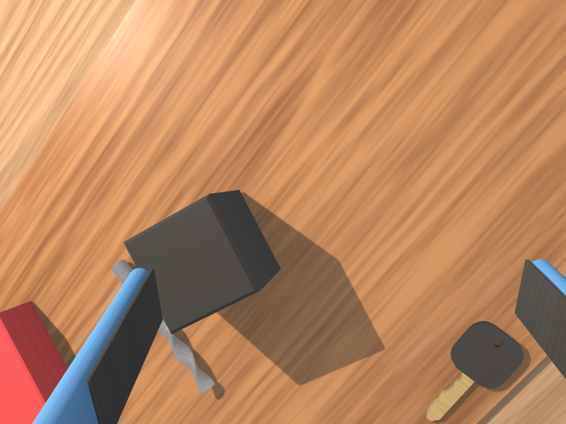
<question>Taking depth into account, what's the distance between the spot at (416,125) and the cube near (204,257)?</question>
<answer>10.3 cm.</answer>
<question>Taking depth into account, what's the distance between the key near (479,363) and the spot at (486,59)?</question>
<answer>12.6 cm.</answer>
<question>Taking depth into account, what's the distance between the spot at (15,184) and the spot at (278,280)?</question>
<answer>14.8 cm.</answer>
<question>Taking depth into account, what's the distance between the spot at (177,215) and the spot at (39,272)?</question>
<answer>11.1 cm.</answer>
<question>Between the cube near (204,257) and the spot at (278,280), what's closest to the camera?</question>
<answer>The cube near (204,257).</answer>
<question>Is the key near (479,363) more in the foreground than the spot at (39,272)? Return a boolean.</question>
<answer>True</answer>
